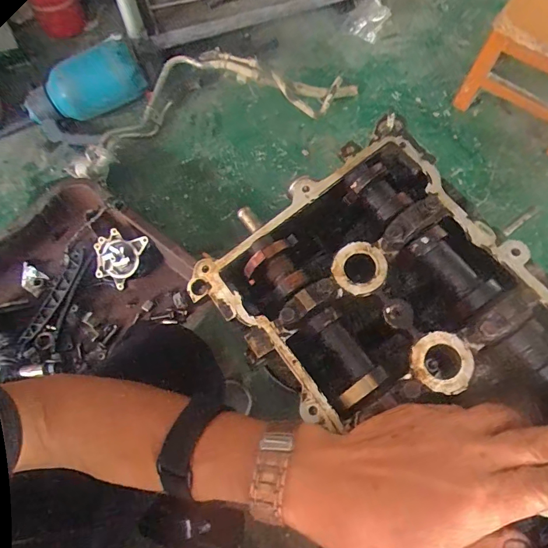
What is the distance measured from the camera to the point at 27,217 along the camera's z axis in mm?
833

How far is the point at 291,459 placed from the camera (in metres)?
0.225

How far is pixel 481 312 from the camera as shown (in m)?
0.262

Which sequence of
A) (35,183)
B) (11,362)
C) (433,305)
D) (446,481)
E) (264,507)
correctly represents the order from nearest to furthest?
(446,481) < (264,507) < (433,305) < (11,362) < (35,183)

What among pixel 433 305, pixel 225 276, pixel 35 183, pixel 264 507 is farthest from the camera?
pixel 35 183

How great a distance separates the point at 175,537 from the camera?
664 mm

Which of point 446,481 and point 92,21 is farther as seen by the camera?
point 92,21

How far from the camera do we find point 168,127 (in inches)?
37.51

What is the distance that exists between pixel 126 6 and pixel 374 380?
896mm

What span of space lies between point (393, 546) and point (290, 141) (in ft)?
3.099

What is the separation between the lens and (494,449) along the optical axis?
0.684ft

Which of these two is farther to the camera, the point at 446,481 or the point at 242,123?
the point at 242,123

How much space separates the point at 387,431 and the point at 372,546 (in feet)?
0.189

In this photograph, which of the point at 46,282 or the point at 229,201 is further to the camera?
the point at 229,201

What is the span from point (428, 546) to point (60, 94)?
101.2 centimetres

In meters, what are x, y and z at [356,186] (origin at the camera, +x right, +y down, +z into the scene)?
(0.062, -0.065, 0.300)

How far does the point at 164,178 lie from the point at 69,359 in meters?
0.438

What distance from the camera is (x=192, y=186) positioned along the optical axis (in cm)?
92.8

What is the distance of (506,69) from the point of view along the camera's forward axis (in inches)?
39.09

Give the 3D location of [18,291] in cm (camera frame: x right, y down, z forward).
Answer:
(-50.8, 3.5, 79.6)

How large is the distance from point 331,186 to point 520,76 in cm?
96.4

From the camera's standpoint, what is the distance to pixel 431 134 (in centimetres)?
100.0

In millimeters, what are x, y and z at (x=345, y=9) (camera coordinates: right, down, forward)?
(197, -724, 1097)
